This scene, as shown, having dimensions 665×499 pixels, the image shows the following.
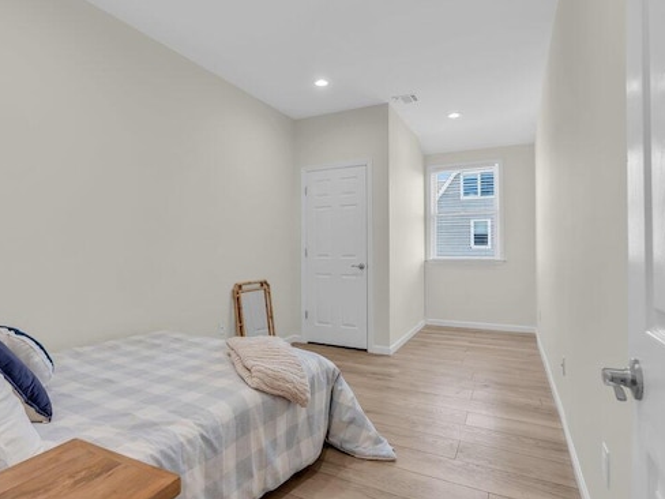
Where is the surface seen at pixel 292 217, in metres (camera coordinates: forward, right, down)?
(4.65, -0.50, -0.39)

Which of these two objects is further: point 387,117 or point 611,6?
point 387,117

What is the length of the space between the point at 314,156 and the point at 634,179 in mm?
4077

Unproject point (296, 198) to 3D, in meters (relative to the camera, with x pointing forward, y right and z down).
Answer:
(4.69, -0.46, -0.62)

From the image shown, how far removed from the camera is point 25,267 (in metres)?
2.03

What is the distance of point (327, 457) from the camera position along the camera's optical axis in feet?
7.12

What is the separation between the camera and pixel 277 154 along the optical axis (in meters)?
4.40

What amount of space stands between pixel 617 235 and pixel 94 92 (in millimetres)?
2857

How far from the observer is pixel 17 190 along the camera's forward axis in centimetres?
200

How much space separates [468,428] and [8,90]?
3343 mm

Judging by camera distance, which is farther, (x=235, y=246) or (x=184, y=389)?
(x=235, y=246)

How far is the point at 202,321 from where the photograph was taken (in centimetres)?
330

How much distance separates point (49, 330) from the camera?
2.14 meters

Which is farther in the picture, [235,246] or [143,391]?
[235,246]

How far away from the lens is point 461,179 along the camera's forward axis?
6.06m

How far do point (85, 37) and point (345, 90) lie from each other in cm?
230

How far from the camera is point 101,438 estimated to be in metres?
1.24

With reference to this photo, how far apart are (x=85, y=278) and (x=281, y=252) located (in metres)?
2.31

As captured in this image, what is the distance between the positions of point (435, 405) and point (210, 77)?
330 centimetres

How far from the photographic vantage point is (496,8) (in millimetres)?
2637

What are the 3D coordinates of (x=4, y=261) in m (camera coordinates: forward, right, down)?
(1.94, -1.76, 0.06)

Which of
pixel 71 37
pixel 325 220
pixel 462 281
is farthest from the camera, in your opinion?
pixel 462 281

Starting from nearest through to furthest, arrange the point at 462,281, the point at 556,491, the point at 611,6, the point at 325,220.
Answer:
the point at 611,6, the point at 556,491, the point at 325,220, the point at 462,281
